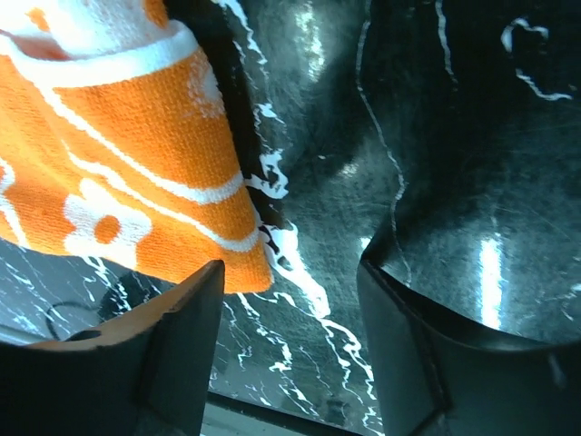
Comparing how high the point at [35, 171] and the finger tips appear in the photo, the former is higher.
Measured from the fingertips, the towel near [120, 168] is 75 millimeters away.
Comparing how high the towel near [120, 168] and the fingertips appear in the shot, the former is higher.
